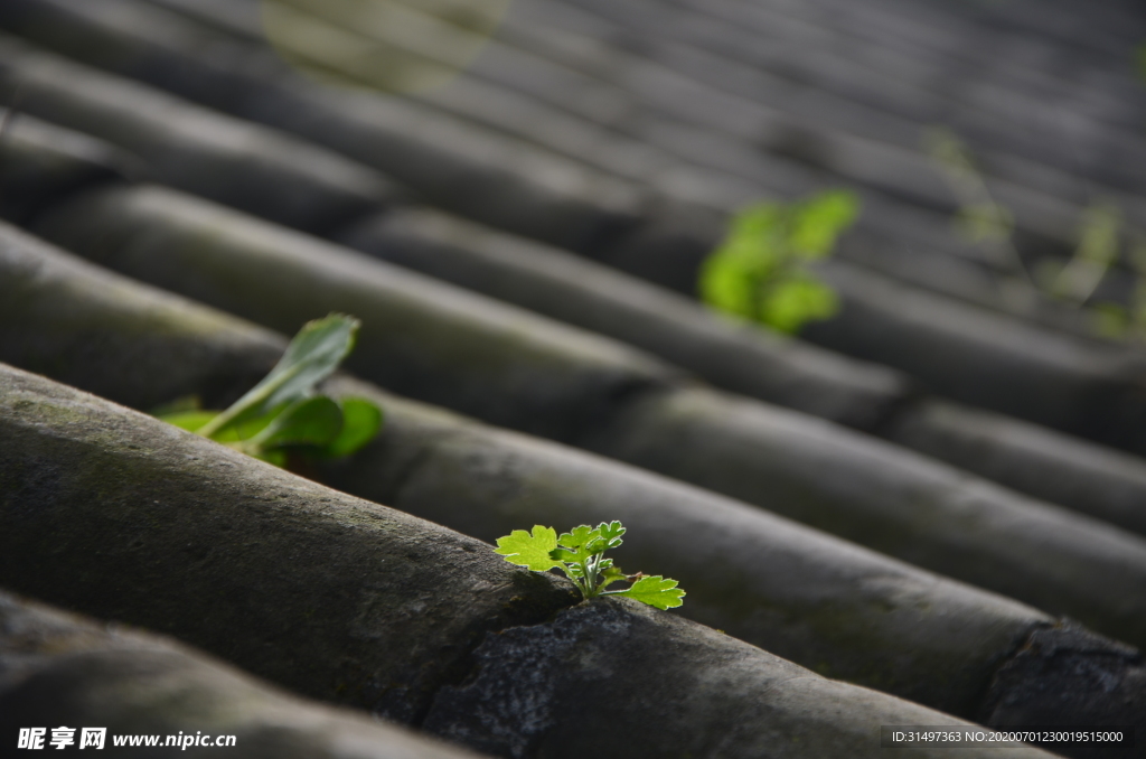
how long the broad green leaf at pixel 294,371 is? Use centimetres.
7.9
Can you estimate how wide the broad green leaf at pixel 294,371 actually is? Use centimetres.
2.1
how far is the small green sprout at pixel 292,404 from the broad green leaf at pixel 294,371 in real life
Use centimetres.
1.5
